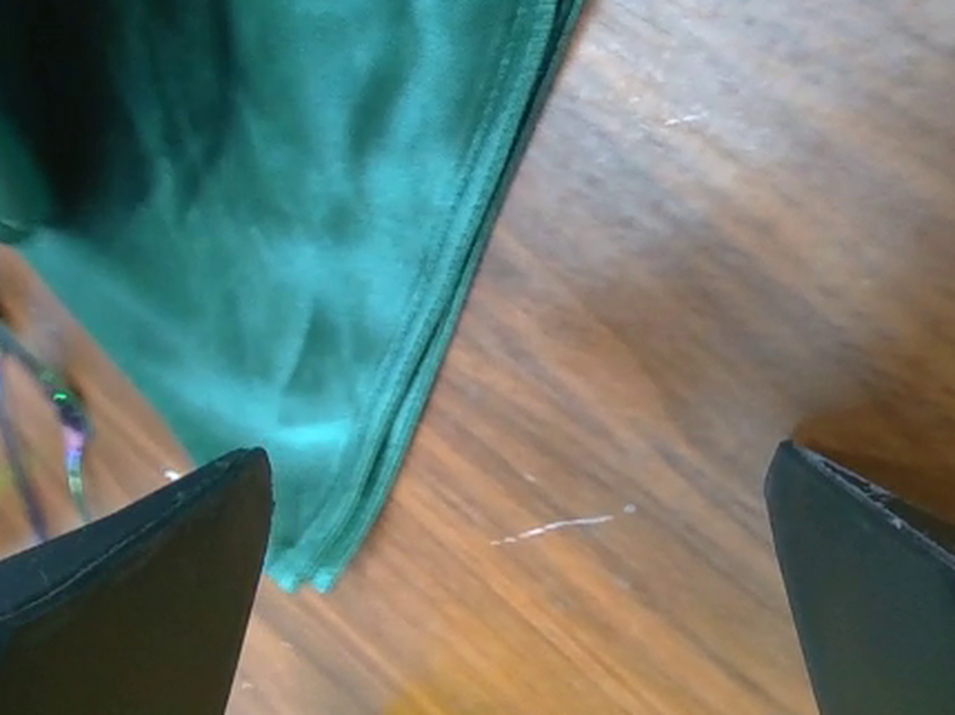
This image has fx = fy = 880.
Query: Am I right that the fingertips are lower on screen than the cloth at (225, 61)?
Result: Yep.
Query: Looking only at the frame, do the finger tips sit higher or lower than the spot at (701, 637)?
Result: Higher.
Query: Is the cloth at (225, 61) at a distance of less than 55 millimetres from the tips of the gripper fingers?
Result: Nope.
